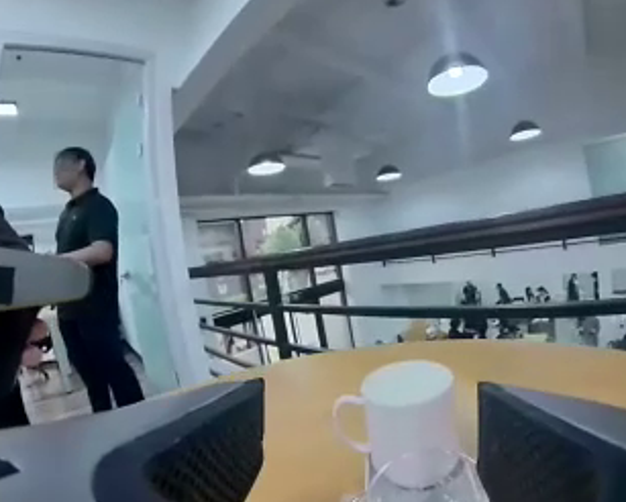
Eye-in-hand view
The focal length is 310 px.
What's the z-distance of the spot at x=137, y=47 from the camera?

1.64 metres

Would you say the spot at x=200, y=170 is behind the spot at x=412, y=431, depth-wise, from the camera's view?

Yep

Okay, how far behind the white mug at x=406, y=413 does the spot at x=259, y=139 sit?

4.85 metres

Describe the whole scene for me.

The view looks across a wooden-coloured tabletop beside a dark railing, in a bright indoor space with white walls and dome-shaped hanging lamps. A person in dark clothes stands near a doorway on the left. Beyond the railing are large windows and a lower area with various dark objects in it.

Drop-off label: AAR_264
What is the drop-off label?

The drop-off label is AAR_264.

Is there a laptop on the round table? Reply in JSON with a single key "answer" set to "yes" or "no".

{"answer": "no"}

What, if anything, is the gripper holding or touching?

The gripper's jaws are open and don't appear to be holding anything.

